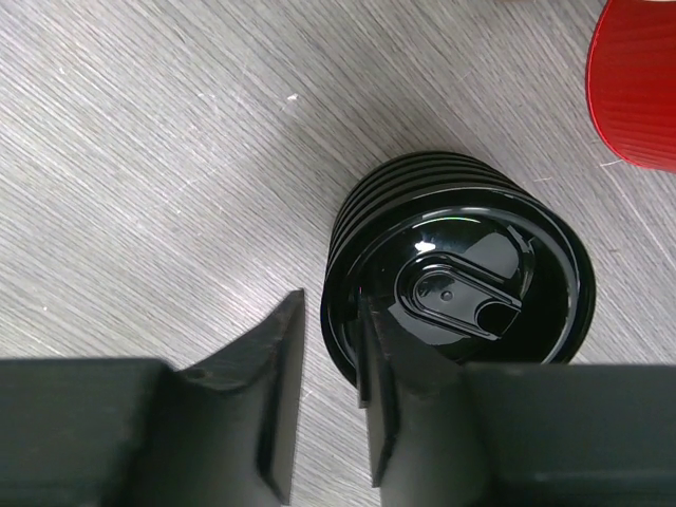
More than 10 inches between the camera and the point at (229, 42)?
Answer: No
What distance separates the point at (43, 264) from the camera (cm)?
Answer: 19.2 centimeters from the camera.
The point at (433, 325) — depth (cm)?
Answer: 15.9 centimeters or so.
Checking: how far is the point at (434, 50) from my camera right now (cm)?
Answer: That's 17.6 centimeters.
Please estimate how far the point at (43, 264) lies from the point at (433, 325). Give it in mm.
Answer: Approximately 180 millimeters.
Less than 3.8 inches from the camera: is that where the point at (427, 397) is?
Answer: Yes
